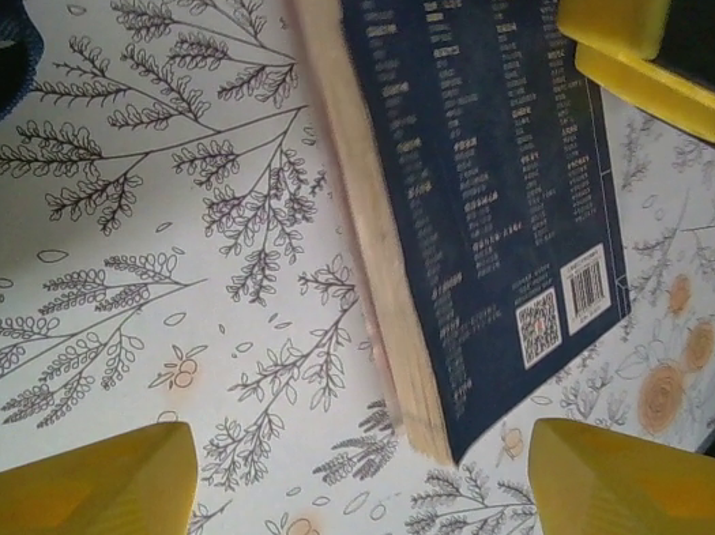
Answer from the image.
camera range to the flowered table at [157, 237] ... 15.1 cm
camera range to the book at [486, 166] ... 18.1 cm
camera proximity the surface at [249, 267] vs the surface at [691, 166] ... The surface at [249, 267]
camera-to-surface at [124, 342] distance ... 15.0 cm
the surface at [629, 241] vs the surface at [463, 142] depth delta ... 8.1 cm
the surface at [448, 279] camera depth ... 17.2 cm
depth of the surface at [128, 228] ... 14.7 cm
